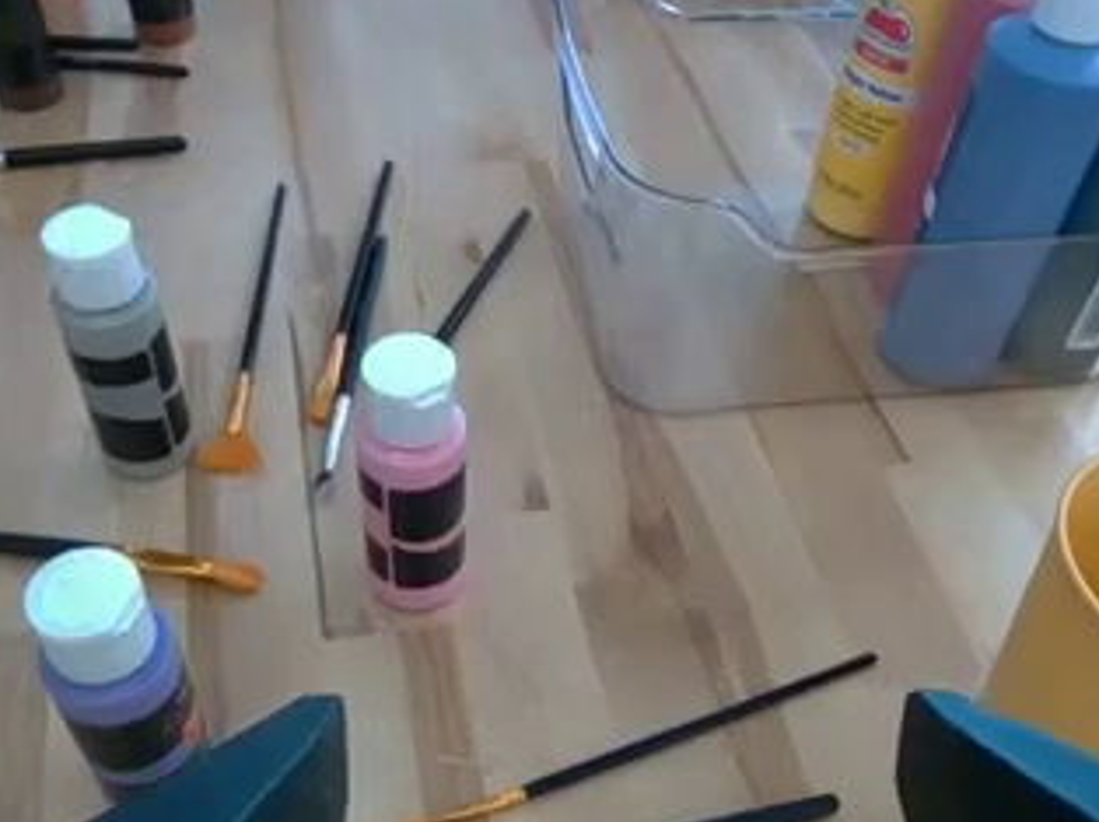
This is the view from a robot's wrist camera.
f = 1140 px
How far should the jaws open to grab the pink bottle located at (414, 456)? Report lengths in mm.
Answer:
31 mm.
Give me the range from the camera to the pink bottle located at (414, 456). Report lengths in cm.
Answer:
33.0 cm.
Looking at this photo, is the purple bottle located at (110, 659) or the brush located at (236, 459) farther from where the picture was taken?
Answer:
The brush.
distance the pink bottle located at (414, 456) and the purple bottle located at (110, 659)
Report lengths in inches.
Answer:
4.1 in.
